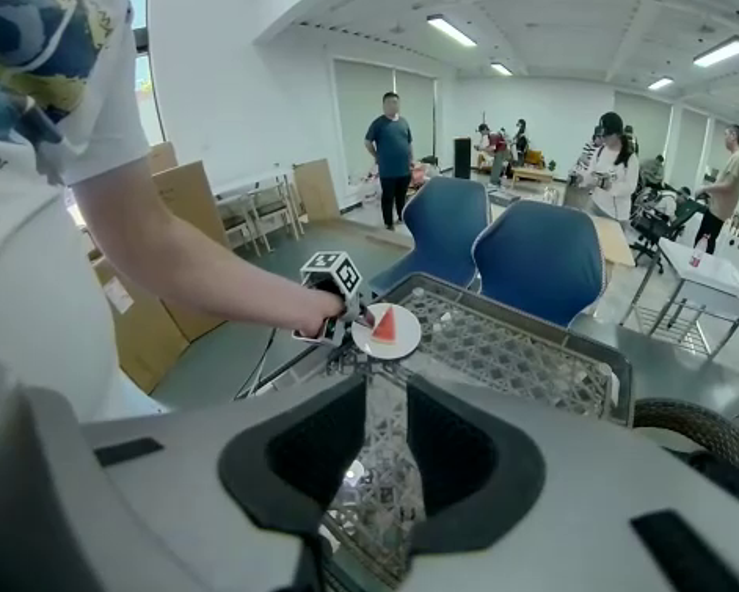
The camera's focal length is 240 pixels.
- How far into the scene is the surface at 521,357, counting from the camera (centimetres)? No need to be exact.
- It's 44 cm away.
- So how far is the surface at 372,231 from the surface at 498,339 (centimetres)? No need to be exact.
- About 257 cm.
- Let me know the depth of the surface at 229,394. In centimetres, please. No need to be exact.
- The surface at 229,394 sits about 120 cm away.
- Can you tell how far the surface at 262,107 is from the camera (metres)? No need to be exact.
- I'd estimate 2.33 m.
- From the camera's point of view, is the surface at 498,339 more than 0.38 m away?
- yes
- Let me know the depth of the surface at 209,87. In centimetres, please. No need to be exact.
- It's about 180 cm away.
